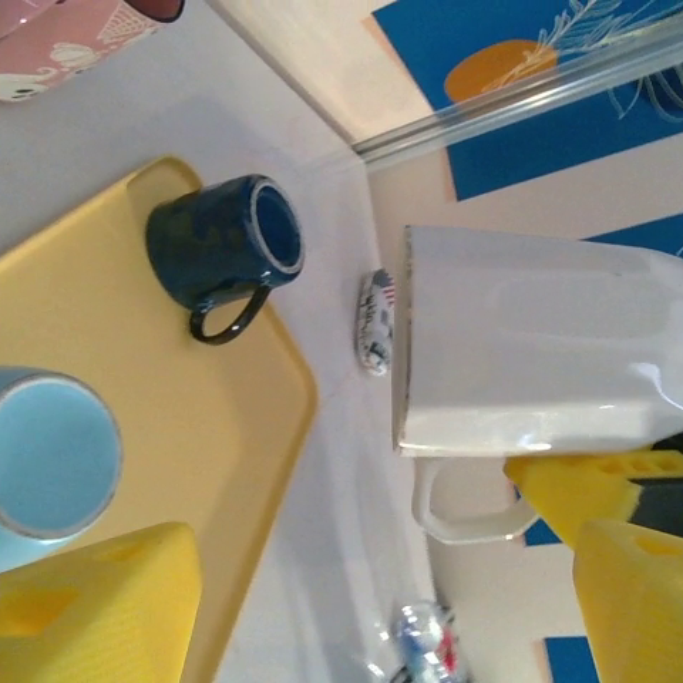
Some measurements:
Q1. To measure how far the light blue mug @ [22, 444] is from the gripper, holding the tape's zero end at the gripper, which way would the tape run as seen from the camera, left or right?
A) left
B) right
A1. A)

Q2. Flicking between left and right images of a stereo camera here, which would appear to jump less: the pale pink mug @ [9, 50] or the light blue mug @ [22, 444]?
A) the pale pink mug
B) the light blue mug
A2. A)

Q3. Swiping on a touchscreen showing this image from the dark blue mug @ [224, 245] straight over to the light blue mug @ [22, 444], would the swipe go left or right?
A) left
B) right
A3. A)

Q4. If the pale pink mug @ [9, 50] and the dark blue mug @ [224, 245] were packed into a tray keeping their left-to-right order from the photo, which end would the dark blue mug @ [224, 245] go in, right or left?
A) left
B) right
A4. B)

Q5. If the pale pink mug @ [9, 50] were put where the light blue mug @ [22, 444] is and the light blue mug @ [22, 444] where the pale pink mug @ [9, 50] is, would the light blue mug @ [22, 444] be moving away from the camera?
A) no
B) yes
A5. B)

